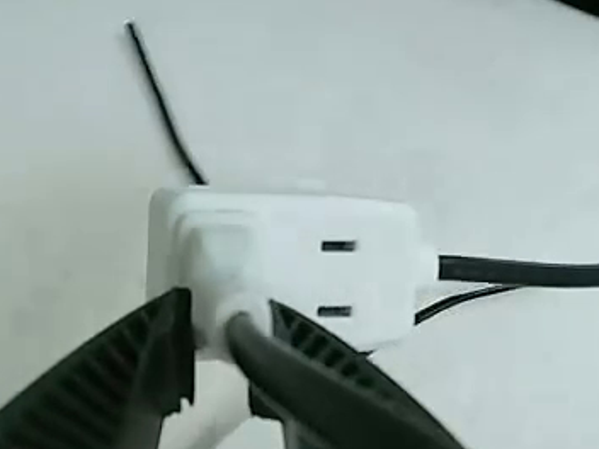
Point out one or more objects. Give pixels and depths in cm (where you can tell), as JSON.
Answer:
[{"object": "black cord", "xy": [567, 271]}, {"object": "white socket block", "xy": [286, 257], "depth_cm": 15.2}]

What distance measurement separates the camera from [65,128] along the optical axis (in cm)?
35.9

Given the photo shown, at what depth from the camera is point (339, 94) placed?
0.382 metres

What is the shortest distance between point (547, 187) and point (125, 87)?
207 millimetres

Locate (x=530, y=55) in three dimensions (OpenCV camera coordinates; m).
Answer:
(0.120, -0.088, 0.403)

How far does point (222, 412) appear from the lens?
298 mm

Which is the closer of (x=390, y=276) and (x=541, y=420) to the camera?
(x=390, y=276)

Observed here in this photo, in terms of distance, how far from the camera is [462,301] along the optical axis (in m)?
0.330

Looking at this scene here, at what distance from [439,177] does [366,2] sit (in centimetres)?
11.6

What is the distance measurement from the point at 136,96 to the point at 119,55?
0.028m

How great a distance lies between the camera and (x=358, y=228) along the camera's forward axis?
15.8 cm

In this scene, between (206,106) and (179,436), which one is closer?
(179,436)

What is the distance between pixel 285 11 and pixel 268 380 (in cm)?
33.0

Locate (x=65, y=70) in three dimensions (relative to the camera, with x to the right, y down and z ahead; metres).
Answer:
(-0.117, -0.077, 0.377)

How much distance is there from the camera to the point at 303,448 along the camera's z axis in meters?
0.097

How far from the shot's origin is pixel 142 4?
403 mm

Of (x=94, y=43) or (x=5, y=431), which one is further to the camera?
(x=94, y=43)

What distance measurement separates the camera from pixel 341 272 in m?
0.158
